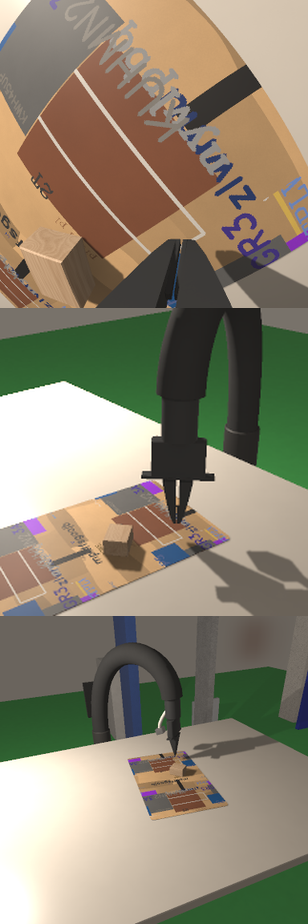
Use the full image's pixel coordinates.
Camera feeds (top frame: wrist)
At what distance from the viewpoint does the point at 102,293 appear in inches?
5.99

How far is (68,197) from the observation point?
5.22 inches

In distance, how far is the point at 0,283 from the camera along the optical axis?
21.3cm

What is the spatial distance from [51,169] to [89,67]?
69 millimetres

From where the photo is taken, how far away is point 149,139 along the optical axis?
110 millimetres

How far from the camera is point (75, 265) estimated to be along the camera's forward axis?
12.5 cm

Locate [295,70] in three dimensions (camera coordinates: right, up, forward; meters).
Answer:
(0.069, 0.046, 0.084)

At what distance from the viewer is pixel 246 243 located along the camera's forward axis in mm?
111

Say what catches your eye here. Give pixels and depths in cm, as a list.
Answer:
- block (59, 266): 11.2 cm

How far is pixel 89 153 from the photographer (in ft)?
0.40

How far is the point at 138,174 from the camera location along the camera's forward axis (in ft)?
0.38

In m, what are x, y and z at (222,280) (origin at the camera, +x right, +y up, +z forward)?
(0.045, -0.089, 0.121)

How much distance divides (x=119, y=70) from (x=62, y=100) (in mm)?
40
